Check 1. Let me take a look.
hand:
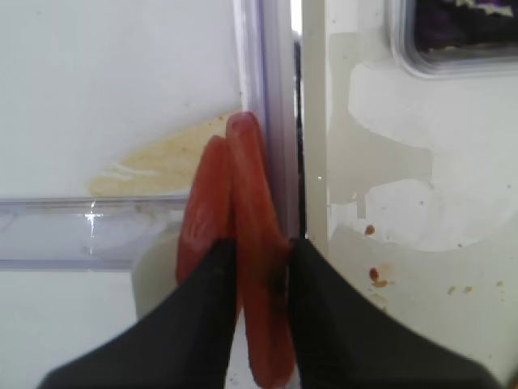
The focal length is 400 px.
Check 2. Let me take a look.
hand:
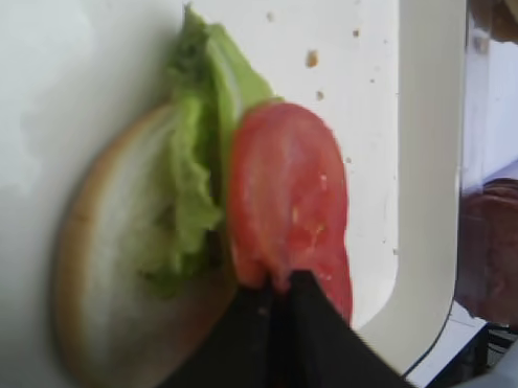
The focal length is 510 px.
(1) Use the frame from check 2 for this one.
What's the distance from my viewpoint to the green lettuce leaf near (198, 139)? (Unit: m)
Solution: 0.107
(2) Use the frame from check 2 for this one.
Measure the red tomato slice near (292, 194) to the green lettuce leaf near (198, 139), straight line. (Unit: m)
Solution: 0.026
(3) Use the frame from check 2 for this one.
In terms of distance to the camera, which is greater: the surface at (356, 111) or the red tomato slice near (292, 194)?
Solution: surface at (356, 111)
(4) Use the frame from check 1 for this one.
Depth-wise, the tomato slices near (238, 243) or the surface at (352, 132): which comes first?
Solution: tomato slices near (238, 243)
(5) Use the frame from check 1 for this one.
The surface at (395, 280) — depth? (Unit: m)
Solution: 0.167
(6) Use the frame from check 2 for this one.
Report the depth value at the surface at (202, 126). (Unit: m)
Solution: 0.108
